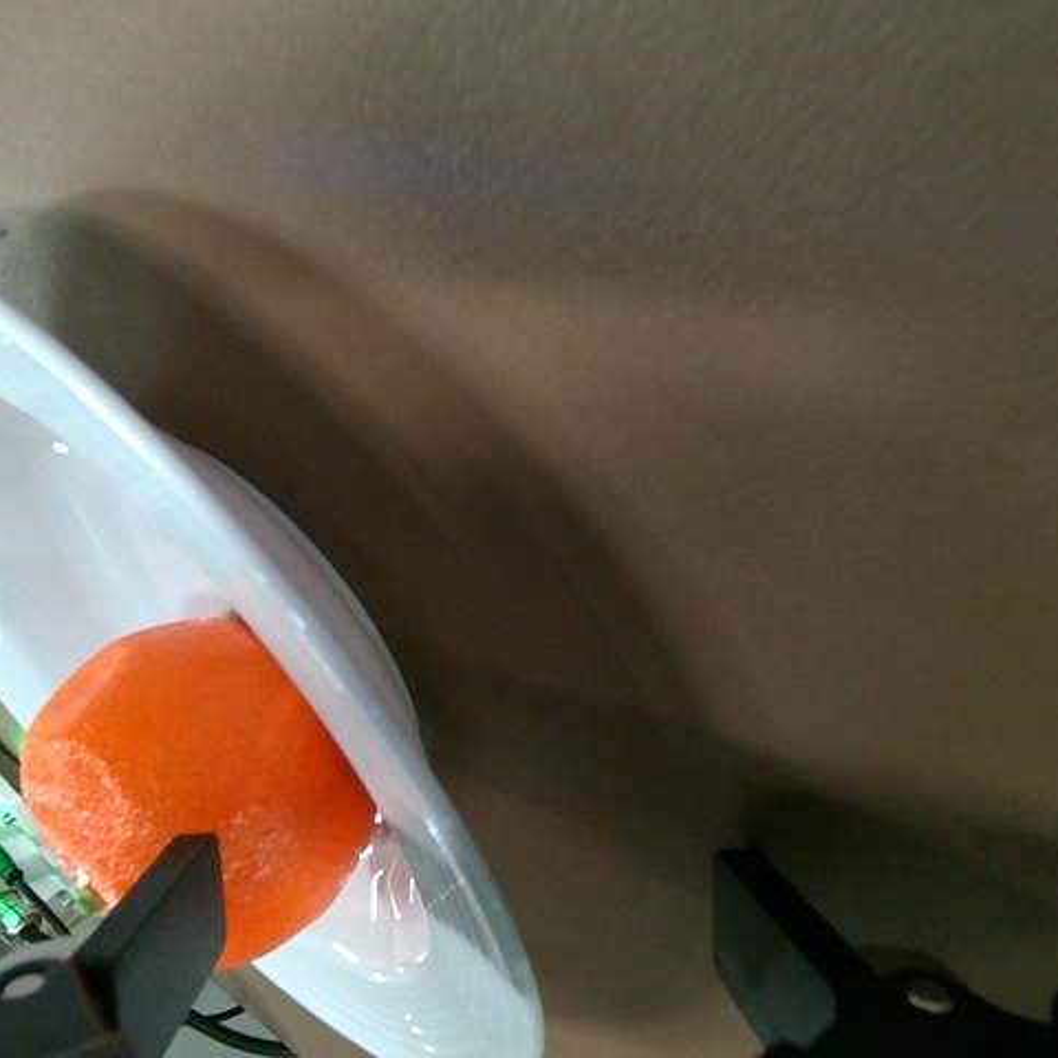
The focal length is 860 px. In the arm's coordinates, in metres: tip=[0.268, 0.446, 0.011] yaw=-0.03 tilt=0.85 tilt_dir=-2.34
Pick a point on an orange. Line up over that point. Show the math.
Orange: pixel (181, 732)
Where the gripper would land: (510, 803)
Offset right in the picture ≈ -0.047 m
Offset up in the picture ≈ 0.024 m
Picture right, in the arm's axes = (cos(yaw), sin(yaw)) = (cos(-0.03), sin(-0.03)) = (1.000, -0.030)
Picture up, in the arm's axes = (-sin(yaw), cos(yaw)) = (0.030, 1.000)
Move = offset right × picture right + offset up × picture up = -0.047 × (1.000, -0.030) + 0.024 × (0.030, 1.000) = (-0.046, 0.025) m
Goal = tip + move = (0.268, 0.446) + (-0.046, 0.025) = (0.222, 0.471) m
Distance to move = √((-0.046)² + 0.025²) = 0.052 m
Lined up to begin with (within 0.02 m)? 0.052 ≥ 0.02, so no
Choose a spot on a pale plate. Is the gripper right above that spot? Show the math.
Pale plate: pixel (54, 530)
Where the gripper would land: (510, 803)
Offset right in the picture ≈ -0.127 m
Offset up in the picture ≈ 0.019 m
Picture right, in the arm's axes = (cos(yaw), sin(yaw)) = (cos(-0.03), sin(-0.03)) = (1.000, -0.030)
Picture up, in the arm's axes = (-sin(yaw), cos(yaw)) = (0.030, 1.000)
Move = offset right × picture right + offset up × picture up = -0.127 × (1.000, -0.030) + 0.019 × (0.030, 1.000) = (-0.126, 0.023) m
Goal = tip + move = (0.268, 0.446) + (-0.126, 0.023) = (0.142, 0.469) m
Distance to move = √((-0.126)² + 0.023²) = 0.128 m
Lined up (within 0.02 m)? 0.128 ≥ 0.02, so no
